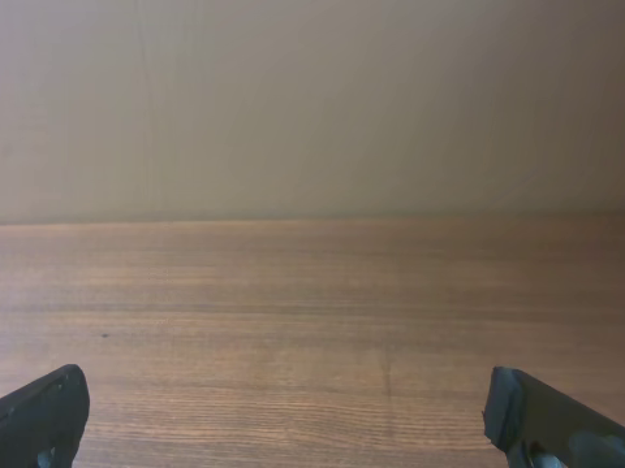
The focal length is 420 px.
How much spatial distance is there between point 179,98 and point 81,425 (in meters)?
0.548

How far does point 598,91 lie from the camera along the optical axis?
0.559 meters

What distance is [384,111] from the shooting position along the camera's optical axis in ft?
1.887

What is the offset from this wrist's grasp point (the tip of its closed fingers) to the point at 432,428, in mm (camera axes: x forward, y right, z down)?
(206, 89, 103)

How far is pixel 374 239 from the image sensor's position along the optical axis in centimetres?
56.7

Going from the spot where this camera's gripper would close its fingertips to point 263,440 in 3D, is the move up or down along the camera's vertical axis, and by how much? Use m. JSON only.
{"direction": "down", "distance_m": 0.110}

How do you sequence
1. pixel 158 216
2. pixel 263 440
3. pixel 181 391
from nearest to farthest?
pixel 263 440 → pixel 181 391 → pixel 158 216

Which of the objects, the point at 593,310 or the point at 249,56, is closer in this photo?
the point at 593,310

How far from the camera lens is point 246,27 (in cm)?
52.9

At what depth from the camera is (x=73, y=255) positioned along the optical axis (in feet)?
1.799

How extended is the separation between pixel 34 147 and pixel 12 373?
1.270ft

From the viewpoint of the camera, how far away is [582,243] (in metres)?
0.540

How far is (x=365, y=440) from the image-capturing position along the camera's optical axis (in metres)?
0.292

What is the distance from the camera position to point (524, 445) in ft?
0.281

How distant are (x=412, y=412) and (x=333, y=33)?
0.446 metres

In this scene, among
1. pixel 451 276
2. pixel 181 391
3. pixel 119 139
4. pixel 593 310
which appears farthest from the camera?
pixel 119 139

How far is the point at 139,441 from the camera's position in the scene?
0.959 ft

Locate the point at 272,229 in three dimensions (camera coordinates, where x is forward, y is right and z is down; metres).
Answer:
(0.607, -0.058, -0.007)

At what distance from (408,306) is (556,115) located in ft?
1.166

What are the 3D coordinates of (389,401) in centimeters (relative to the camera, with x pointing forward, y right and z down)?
(32.3, 5.9, 12.7)

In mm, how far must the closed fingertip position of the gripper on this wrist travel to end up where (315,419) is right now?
237

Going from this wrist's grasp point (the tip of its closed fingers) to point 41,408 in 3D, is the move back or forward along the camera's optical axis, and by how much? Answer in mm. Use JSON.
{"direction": "back", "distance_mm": 20}

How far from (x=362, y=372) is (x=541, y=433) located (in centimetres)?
28.2

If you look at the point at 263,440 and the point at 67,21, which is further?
the point at 67,21

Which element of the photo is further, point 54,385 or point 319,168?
point 319,168

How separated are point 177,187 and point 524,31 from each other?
1.671ft

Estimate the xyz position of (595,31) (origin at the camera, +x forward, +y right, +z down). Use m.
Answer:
(0.527, 0.346, -0.248)
